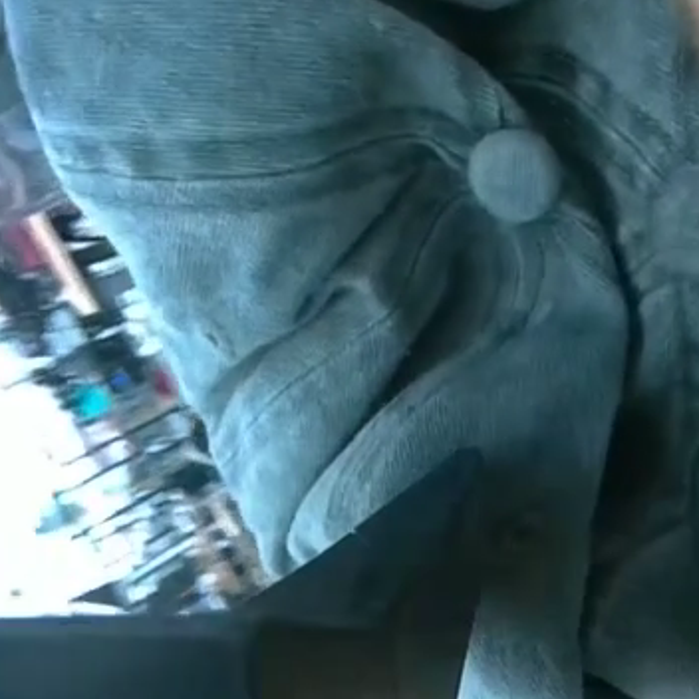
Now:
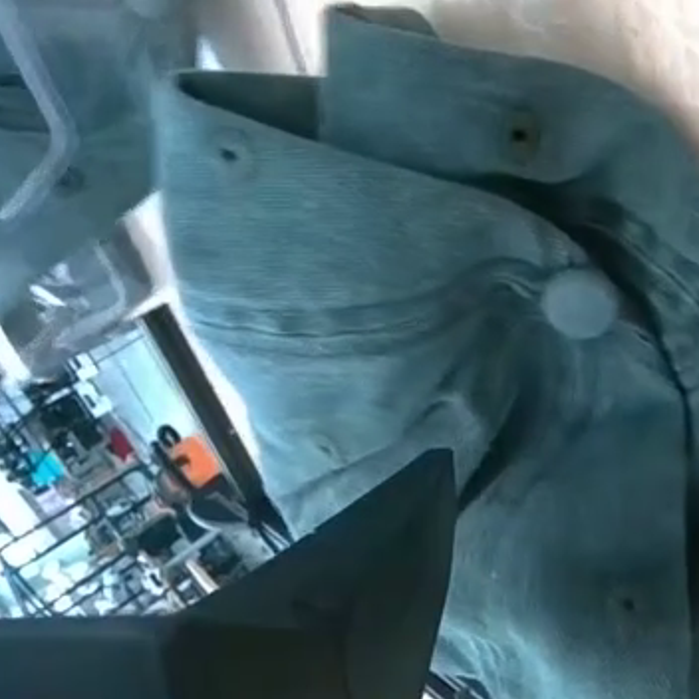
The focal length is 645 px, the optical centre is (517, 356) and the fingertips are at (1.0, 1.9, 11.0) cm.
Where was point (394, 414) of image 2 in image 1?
[279, 292]
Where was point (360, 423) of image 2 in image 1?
[243, 304]
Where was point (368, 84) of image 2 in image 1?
out of view
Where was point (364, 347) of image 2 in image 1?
[235, 198]
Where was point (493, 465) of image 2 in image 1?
[408, 371]
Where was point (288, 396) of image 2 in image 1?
[160, 264]
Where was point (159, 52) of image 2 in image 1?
out of view
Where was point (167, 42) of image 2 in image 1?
out of view
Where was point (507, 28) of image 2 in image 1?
out of view
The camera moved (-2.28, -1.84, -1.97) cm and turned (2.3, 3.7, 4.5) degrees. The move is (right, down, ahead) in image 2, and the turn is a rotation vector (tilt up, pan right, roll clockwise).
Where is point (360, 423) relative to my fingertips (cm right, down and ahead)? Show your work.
In image 1: (243, 304)
Lens distortion: small
Corrected for the turn = (243, 304) rotated by (-2.3, -3.7, -4.5) degrees = (191, 353)
Shift in x = 191 - 360 = -169 px
Pixels from centre = 191 - 517 = -326 px
Depth = (focal length * move right - pixels from centre * move ahead) / shift = (645 * (-2.28) - (-326) * (-1.97)) / (-169) = (-1470.6 - 642.22) / (-169) = -2112.82 / (-169) = 12.5 cm
Right of the camera = (x - centre x) * depth / focal length = (360 - 517) * 12.5 / 645 = -3.0 cm
Down from the camera = (y - centre y) * depth / focal length = (423 - 356) * 12.5 / 645 = 1.3 cm
From the fingertips = (right, down, depth) - fingertips = (-3.0, 1.3, 12.5) - (1.0, 1.9, 11.0) = (-4.0, -0.6, 1.5) cm
Is that point where the fingertips would close? no
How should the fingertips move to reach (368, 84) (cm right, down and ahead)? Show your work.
In image 1: out of view, so can't triangulate
Estimated depth ≈ 11.3 cm
Right of the camera = (x - centre x) * depth / focal length = (368 - 517) * 11.3 / 645 = -2.6 cm
Down from the camera = (y - centre y) * depth / focal length = (84 - 356) * 11.3 / 645 = -4.8 cm
From the fingertips = (right, down, depth) - fingertips = (-2.6, -4.8, 11.3) - (1.0, 1.9, 11.0) = (-3.6, -6.7, 0.3) cm
Is that point where the fingertips would close? no
